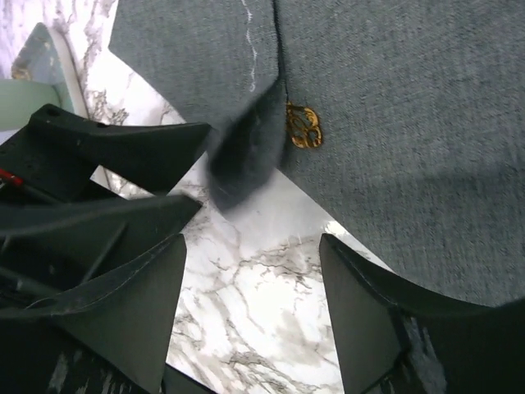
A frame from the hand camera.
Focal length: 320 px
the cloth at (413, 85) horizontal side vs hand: right
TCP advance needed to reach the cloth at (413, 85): 6 cm
